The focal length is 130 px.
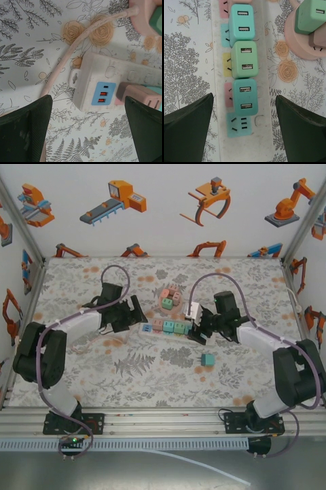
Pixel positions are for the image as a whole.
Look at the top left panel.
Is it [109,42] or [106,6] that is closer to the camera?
[106,6]

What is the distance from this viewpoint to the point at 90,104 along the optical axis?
174 mm

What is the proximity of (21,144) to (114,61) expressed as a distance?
134 millimetres

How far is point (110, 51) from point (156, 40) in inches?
4.16

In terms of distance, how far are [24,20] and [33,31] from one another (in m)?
0.01

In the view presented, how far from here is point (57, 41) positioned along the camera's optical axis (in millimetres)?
158

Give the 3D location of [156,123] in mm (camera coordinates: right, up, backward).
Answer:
(45, -25, -75)

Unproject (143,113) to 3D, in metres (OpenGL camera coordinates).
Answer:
(0.046, -0.024, -0.095)

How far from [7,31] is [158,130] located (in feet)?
0.50

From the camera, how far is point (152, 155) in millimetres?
81

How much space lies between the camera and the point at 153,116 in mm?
83

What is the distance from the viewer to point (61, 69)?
0.550ft

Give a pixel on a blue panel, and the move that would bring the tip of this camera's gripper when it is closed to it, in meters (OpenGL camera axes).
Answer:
(103,92), offset (0.023, 0.003, -0.032)

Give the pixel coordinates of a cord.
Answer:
(61, 64)

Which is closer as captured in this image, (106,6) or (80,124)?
(106,6)

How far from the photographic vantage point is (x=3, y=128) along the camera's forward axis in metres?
0.07

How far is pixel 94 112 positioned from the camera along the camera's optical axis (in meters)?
0.23

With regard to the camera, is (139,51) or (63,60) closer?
(63,60)

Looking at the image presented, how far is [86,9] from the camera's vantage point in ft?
0.53
